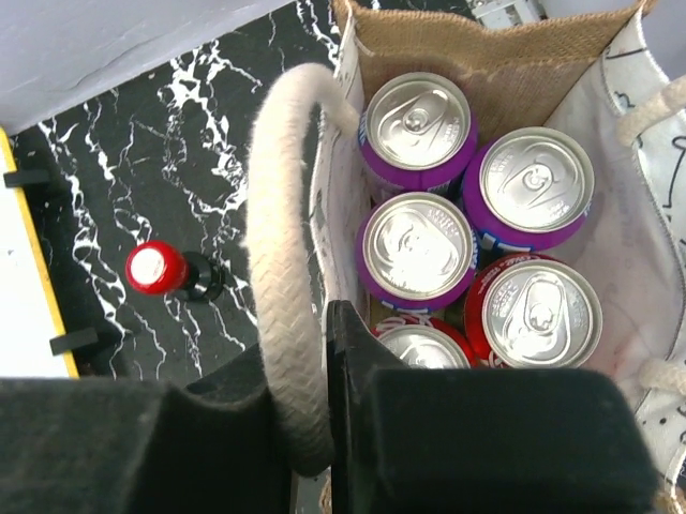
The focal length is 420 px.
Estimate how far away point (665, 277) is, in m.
0.185
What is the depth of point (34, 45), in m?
0.328
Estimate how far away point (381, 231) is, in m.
0.211
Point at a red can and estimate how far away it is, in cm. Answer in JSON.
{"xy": [420, 339], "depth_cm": 19.9}
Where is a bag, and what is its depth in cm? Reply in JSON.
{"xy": [580, 75], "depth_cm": 20.7}
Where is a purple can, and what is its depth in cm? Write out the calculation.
Pixel: (418, 125)
Edge pixels: (408, 73), (426, 190)
Apparent size = √((426 − 408)² + (190 − 73)²) = 118 px
Physical size ≈ 6.0 cm
Depth = focal length × physical size ÷ apparent size = 420 × 6.0 ÷ 118 = 21.4 cm
